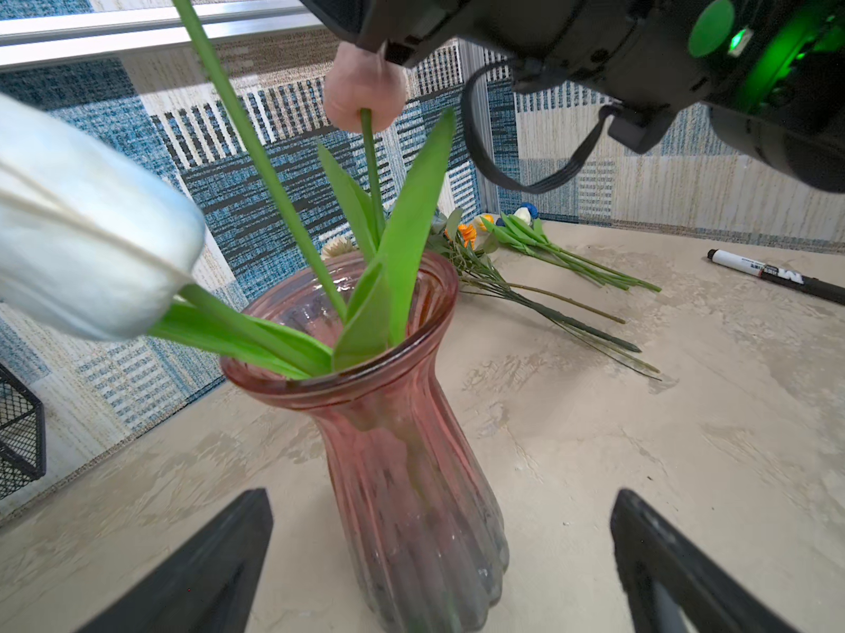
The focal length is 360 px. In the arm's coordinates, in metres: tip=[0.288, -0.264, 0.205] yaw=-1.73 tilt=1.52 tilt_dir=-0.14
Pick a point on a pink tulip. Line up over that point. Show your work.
Pink tulip: at (363, 87)
Where the gripper would land: below the picture
Offset right in the picture ≈ -0.012 m
Offset up in the picture ≈ 0.112 m
Picture right, in the arm's axes = (cos(yaw), sin(yaw)) = (cos(-1.73), sin(-1.73)) = (-0.159, -0.987)
Picture up, in the arm's axes = (-sin(yaw), cos(yaw)) = (0.987, -0.159)
Move = offset right * picture right + offset up * picture up = -0.012 * (-0.159, -0.987) + 0.112 * (0.987, -0.159) = (0.112, -0.006) m
Target = tip + move = (0.288, -0.264) + (0.112, -0.006) = (0.400, -0.270) m
Distance to move = sqrt(0.112^2 + (-0.006)^2) = 0.112 m
Lined up before moving (within 0.02 m)? 0.112 >= 0.02, so no
